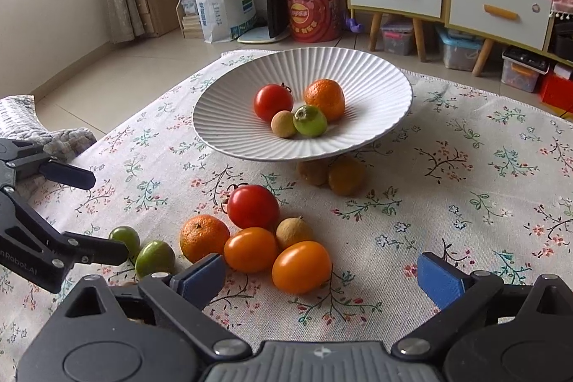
Query: Which way should a virtual pan shift the view, left or right, so that the white ribbed plate at column 378, row 92 drifts toward the edge?
[A] right [B] left
Result: [B]
Query: When painting this scene from back to front, would the glossy orange tomato at column 303, row 266 be painted after the tangerine at column 324, row 94?
[A] no [B] yes
Result: [B]
